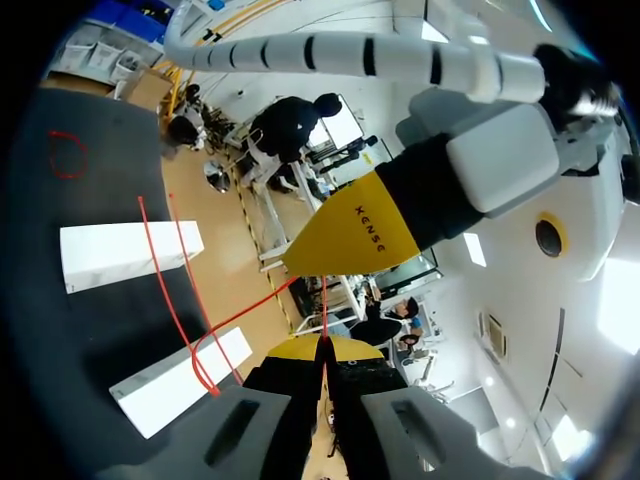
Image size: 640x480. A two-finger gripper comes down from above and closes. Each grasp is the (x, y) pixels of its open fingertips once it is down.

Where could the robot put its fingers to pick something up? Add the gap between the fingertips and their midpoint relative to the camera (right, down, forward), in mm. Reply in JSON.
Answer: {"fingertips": [[193, 342], [193, 391]], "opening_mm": 76, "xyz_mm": [-191, 176, 221]}

